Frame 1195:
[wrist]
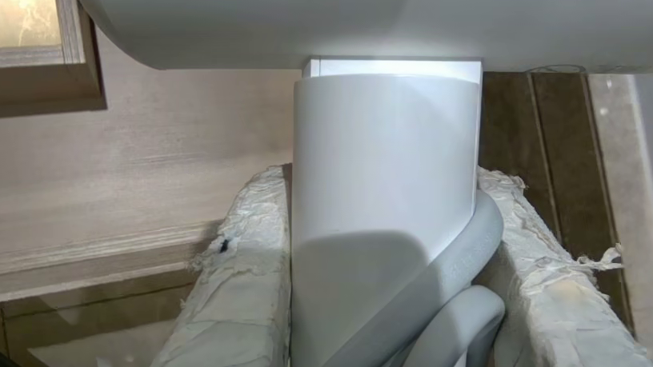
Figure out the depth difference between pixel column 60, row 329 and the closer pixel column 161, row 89 ~158 mm
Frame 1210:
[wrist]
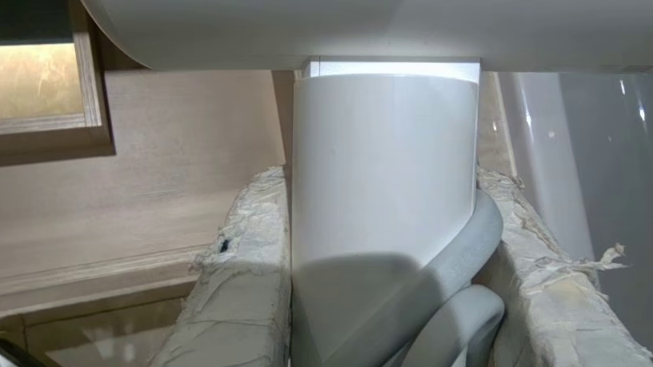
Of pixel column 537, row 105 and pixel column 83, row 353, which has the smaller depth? pixel column 537, row 105
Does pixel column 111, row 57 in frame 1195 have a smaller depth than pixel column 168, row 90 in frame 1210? yes
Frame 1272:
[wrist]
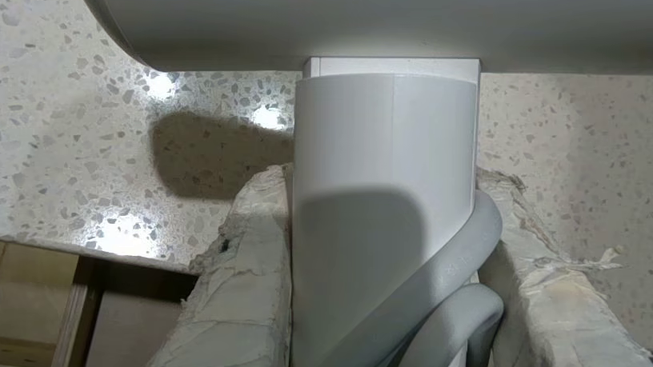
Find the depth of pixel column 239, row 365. ~74 mm
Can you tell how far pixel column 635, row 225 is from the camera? ~252 mm
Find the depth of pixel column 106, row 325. ~674 mm
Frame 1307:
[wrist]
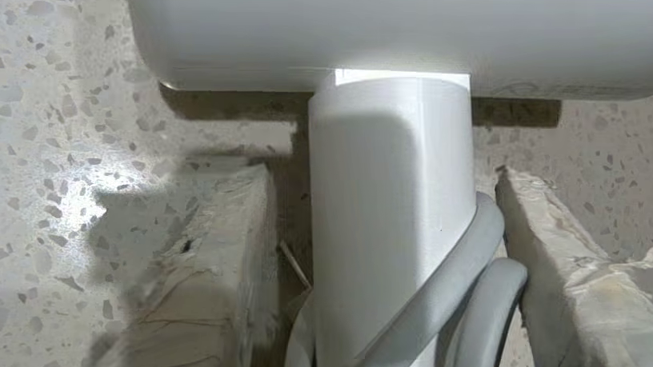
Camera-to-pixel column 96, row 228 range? ~129 mm
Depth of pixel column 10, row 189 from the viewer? ~124 mm
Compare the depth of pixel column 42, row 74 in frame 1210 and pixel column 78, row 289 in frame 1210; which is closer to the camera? pixel column 78, row 289 in frame 1210
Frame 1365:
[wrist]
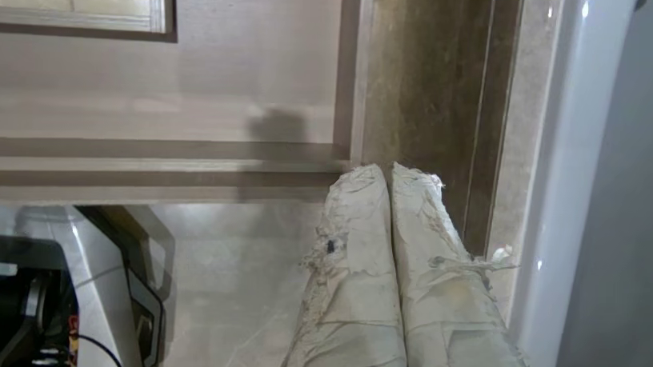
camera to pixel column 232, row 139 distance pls ~812 mm
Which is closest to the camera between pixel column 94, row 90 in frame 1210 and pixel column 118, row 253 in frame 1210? pixel column 94, row 90 in frame 1210
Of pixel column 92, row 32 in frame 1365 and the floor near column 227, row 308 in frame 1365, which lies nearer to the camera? pixel column 92, row 32 in frame 1365
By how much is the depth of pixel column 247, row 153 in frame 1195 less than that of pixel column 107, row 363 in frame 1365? 266 mm
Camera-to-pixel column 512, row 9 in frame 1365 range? ~531 mm
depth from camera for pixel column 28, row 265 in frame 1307 ~124 mm
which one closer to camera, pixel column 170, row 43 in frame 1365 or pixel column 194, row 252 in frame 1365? pixel column 170, row 43 in frame 1365
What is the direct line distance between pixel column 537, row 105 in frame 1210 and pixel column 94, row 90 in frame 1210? ~495 mm
